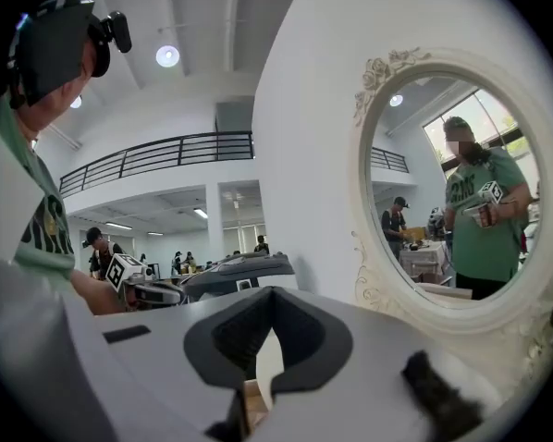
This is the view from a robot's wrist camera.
Depth of the surface at (230,204) from the viewer?
(A) 14 feet
(B) 25 feet
(C) 8 feet
-> A
Compute the depth of the surface at (289,149) in camera coordinates.
(A) 7 feet
(B) 3 feet
(C) 2 feet
(D) 1 foot
-> B
camera distance: the surface at (378,257) less than the surface at (268,267)?
(A) Yes
(B) No
-> A
When you look at this picture and think about how far things are from the camera, which would you say is nearer, the surface at (152,231) or the surface at (215,146)?
(A) the surface at (152,231)
(B) the surface at (215,146)
-> B
How far off is the surface at (173,129) from whoever took this picture?
(A) 4 feet
(B) 17 feet
(C) 8 feet
(D) 34 feet
-> C
How far is it from the surface at (152,231) over to the surface at (173,129)?
(A) 28 feet
(B) 14 feet
-> B
